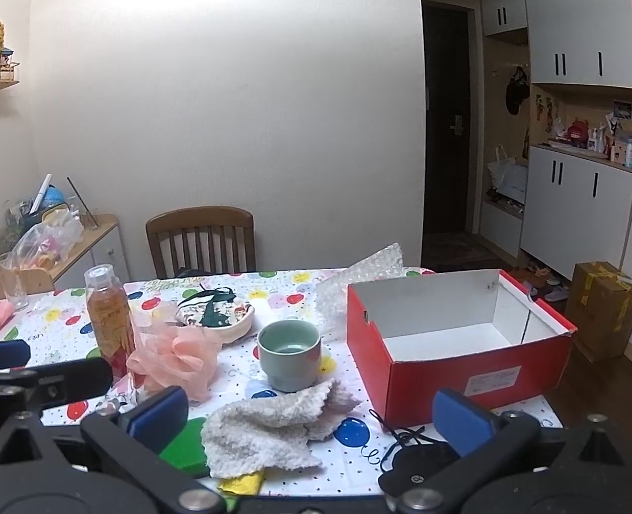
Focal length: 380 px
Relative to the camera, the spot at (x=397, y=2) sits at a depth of 4.1 feet.
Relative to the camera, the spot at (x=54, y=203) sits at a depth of 3.9 feet.
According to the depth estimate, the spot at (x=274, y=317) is 2.3 feet from the camera.
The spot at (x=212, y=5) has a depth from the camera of 3.9 feet.
